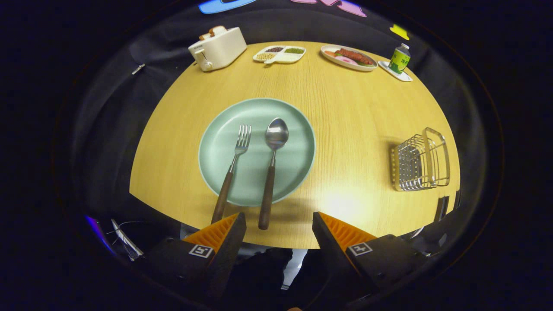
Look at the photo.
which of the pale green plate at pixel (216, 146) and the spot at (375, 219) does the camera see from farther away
The pale green plate at pixel (216, 146) is further.

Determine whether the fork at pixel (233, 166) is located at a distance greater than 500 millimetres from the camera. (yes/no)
no

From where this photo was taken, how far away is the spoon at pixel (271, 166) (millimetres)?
Roughly 221 millimetres from the viewpoint.

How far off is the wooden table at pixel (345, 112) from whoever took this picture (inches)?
10 inches, roughly.

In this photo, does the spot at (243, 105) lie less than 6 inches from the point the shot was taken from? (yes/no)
no

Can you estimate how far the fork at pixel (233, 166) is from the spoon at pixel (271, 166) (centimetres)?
It comes to 6 centimetres.

